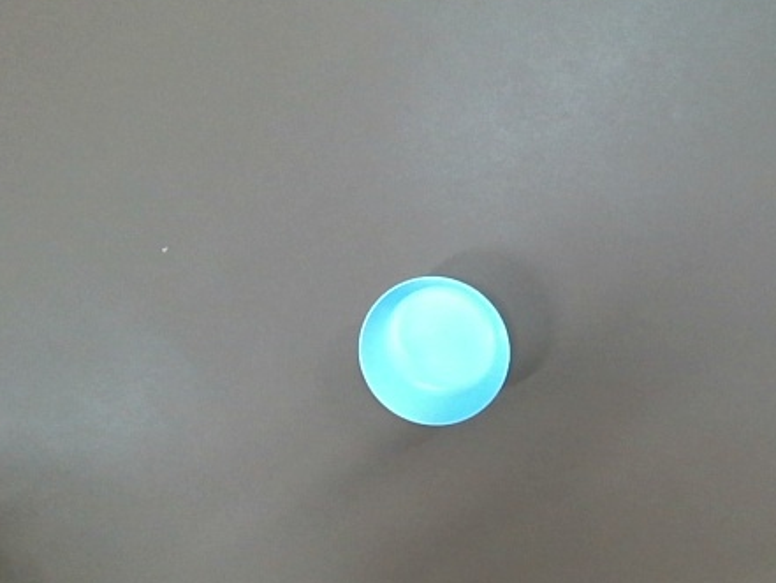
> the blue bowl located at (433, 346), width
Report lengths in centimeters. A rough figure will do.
12 centimeters
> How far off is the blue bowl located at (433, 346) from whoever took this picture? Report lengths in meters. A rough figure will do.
0.58 meters
